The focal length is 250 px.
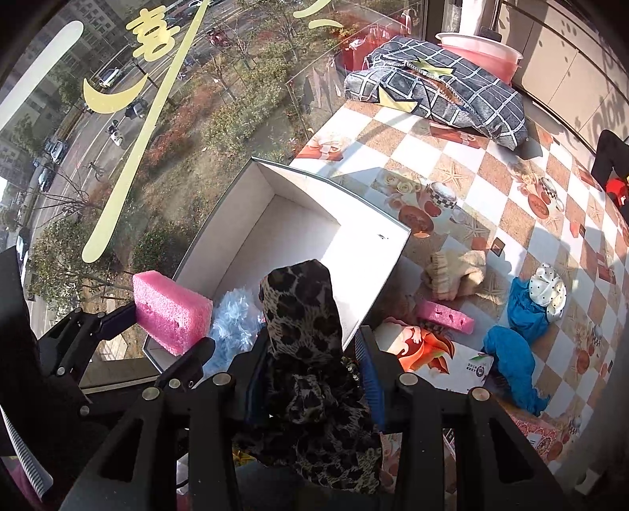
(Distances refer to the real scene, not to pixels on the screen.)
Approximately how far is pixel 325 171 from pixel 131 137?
0.294m

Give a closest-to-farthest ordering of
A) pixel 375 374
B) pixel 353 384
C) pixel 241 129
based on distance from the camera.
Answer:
pixel 375 374
pixel 353 384
pixel 241 129

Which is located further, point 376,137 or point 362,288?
point 376,137

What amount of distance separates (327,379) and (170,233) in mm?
1454

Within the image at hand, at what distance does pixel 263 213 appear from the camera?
1.193 feet

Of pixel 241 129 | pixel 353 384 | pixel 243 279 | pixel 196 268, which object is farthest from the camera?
pixel 241 129

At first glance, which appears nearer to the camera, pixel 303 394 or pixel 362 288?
pixel 303 394

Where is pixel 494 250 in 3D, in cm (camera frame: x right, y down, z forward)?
(26.3, -1.2, 28.7)

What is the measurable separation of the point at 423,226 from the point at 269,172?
22.0 centimetres

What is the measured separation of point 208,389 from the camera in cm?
6.7

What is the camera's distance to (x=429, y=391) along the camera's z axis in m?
0.064

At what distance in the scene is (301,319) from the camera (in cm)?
9.6

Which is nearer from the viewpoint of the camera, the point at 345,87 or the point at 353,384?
the point at 353,384

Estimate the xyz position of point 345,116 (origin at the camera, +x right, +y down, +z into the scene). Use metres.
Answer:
(0.055, -0.249, 0.385)

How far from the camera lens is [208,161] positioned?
1335mm

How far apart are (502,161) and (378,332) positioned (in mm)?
371

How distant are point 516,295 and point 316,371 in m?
0.318

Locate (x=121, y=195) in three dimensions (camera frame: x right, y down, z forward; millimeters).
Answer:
(-264, -87, 251)

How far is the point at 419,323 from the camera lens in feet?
0.944

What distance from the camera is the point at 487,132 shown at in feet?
0.948

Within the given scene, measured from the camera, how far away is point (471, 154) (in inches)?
12.88

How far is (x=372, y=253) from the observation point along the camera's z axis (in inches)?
12.51

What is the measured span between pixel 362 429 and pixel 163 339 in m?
0.144
